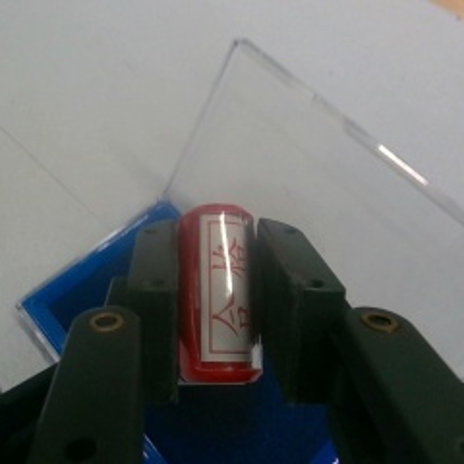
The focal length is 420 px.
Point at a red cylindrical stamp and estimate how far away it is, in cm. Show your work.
Pixel: (221, 358)
Edges: (217, 205), (220, 381)
Apparent size = √((220 − 217)² + (381 − 205)²) = 176 px
Actual size ≈ 3.8 cm
Depth = focal length × actual size / apparent size = 420 × 3.8 / 176 = 9.1 cm
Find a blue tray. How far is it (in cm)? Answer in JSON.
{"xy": [229, 424], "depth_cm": 16.7}
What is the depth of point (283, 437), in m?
0.17
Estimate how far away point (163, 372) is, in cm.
7.7
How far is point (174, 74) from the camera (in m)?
0.27
